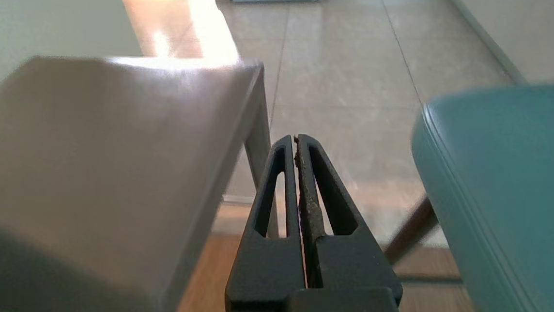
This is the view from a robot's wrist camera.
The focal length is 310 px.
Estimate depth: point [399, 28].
Roughly 171.1 centimetres.
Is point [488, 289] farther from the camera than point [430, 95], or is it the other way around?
Point [430, 95].
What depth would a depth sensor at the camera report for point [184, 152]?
Roughly 33.4 centimetres.
